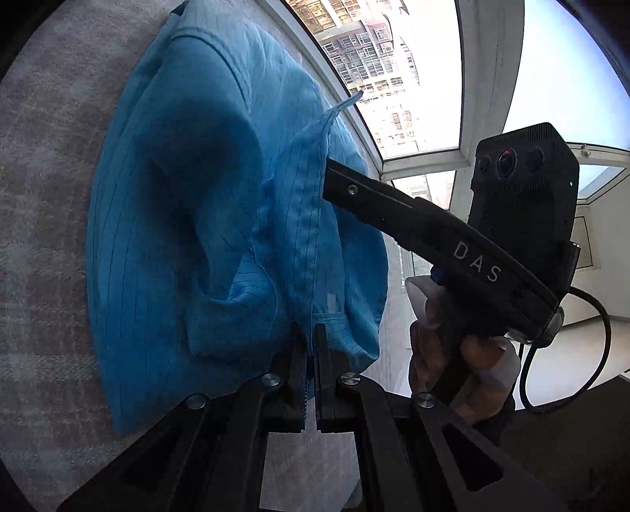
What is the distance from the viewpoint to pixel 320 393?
0.255ft

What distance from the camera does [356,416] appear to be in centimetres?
6.6

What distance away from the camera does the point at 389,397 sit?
0.240ft

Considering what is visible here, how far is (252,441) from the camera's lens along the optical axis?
50 mm

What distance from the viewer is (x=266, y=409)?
0.224ft

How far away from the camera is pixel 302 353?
0.10 m

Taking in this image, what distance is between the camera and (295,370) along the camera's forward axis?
0.290 feet

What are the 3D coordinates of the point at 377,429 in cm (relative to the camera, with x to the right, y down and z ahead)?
(1.8, 4.4, 5.4)

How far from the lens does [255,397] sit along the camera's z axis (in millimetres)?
68

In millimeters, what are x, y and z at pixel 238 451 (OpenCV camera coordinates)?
(-19, 46, 46)

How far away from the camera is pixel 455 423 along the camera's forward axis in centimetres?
5.3
